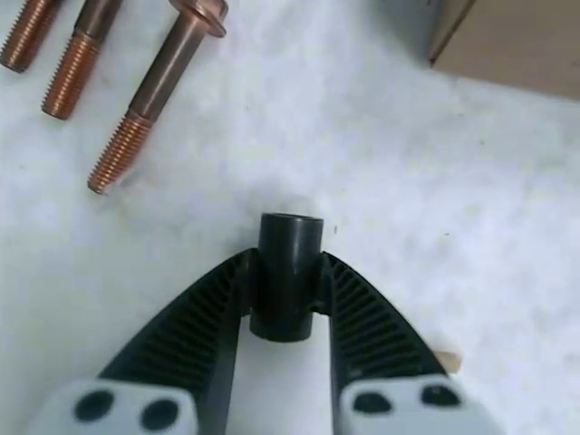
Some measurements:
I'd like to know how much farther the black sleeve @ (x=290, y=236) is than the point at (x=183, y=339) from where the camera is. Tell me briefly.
Estimated 0.026 metres.
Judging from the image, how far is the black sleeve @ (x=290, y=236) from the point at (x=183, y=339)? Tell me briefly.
Close to 0.041 metres.
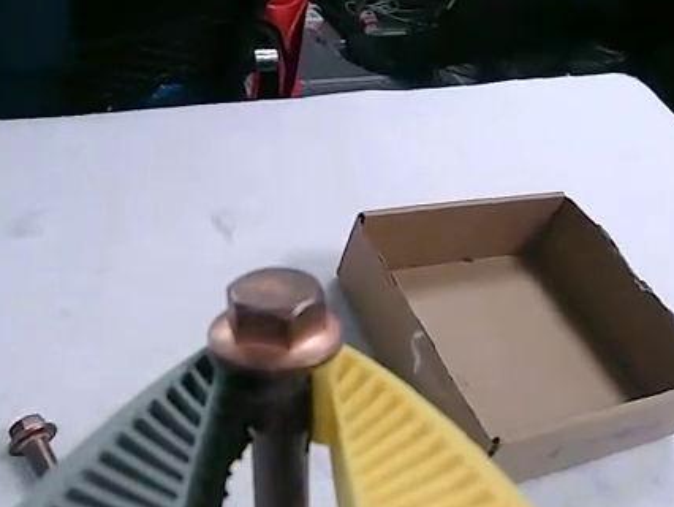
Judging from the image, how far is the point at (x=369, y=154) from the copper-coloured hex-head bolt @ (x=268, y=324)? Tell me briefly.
Close to 0.429 metres.
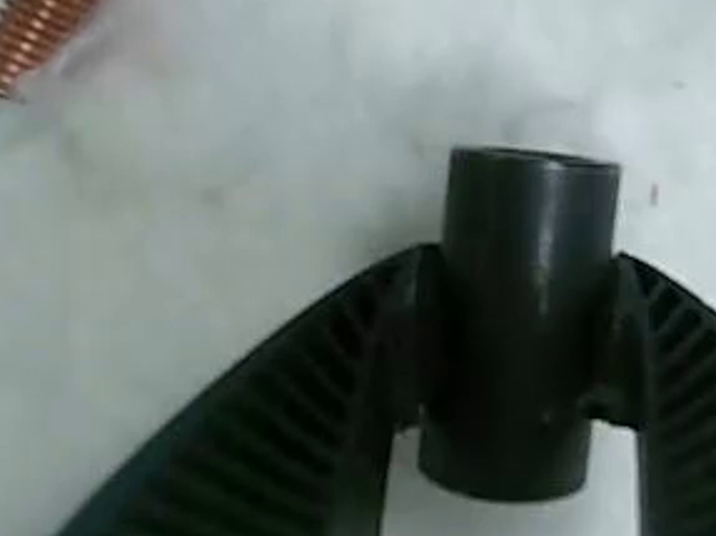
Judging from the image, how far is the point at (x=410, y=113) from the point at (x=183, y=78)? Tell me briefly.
Close to 0.027 metres.
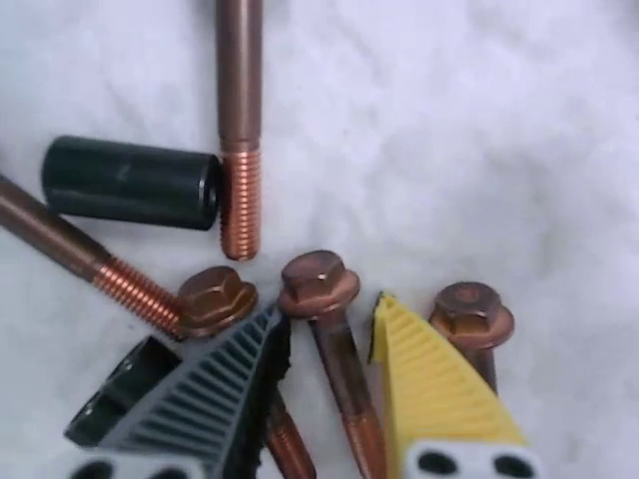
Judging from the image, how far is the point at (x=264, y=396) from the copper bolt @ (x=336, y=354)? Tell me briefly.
Close to 0.024 metres.
